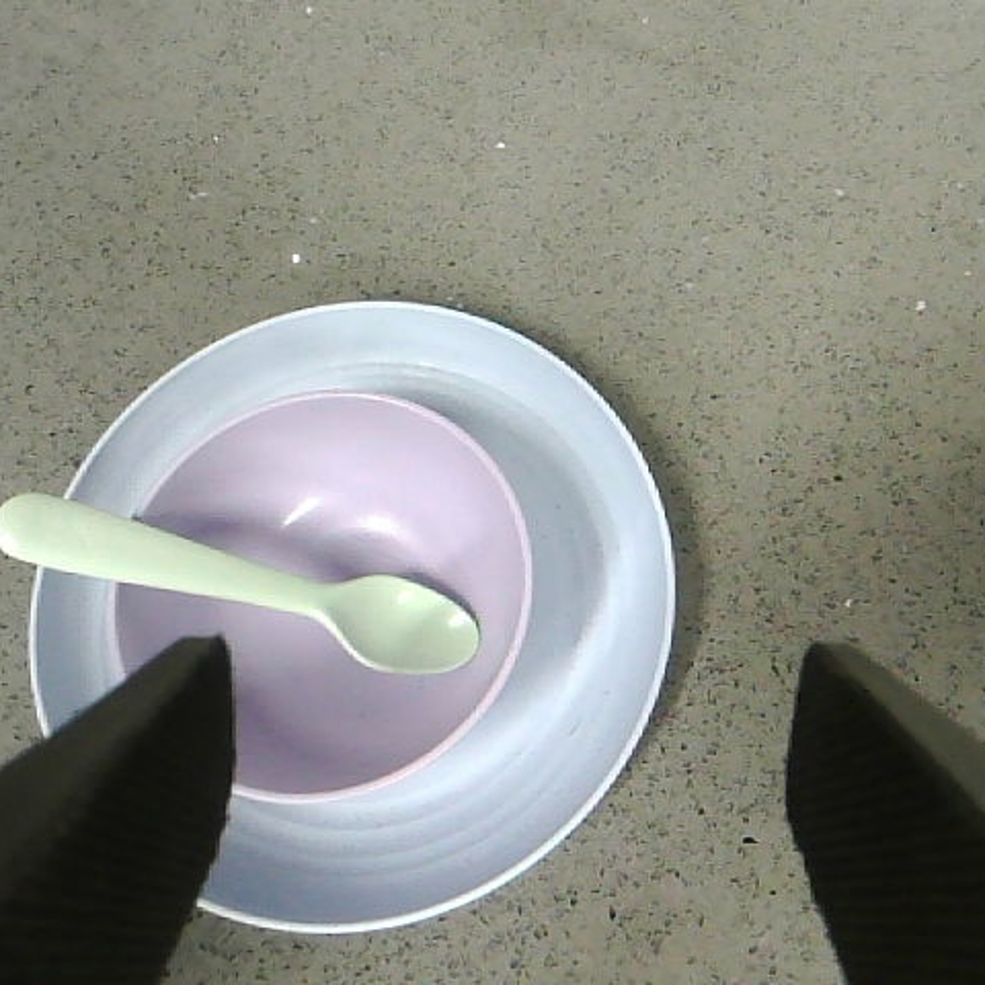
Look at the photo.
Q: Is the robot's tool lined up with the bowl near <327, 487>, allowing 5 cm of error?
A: No.
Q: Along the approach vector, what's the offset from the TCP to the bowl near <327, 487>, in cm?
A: 24.5 cm.
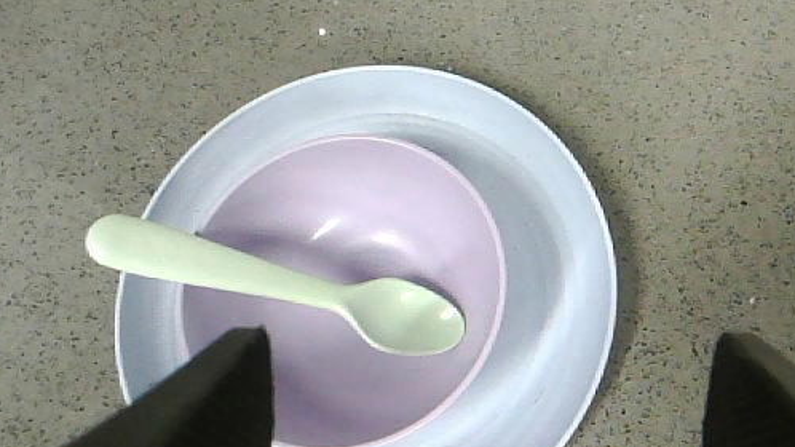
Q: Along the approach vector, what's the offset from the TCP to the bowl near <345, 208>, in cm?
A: 24.6 cm.
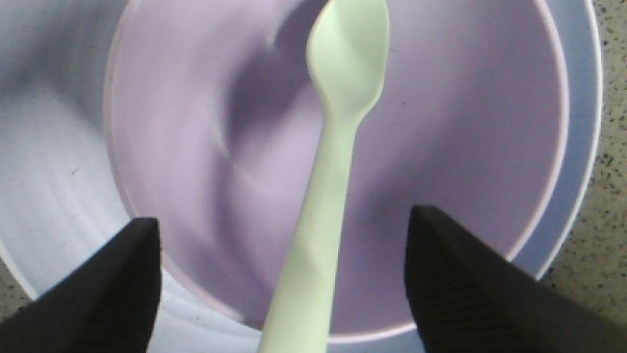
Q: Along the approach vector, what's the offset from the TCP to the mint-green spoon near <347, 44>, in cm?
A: 7.8 cm.
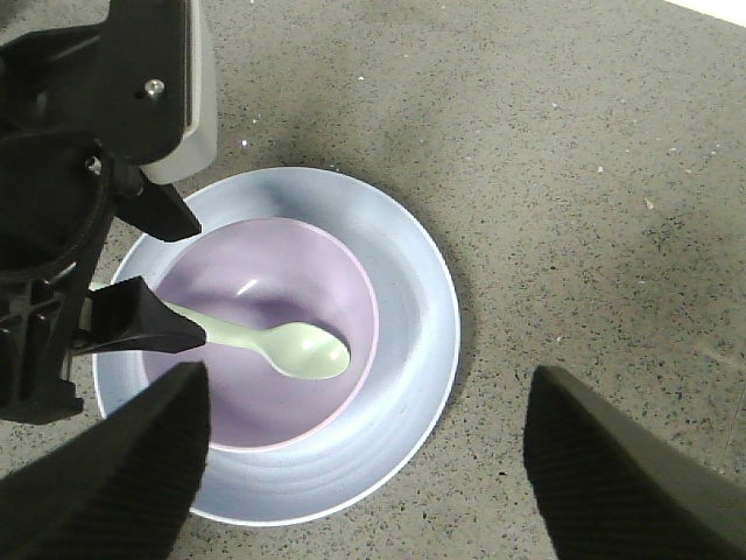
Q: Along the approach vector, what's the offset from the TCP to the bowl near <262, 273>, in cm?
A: 24.4 cm.
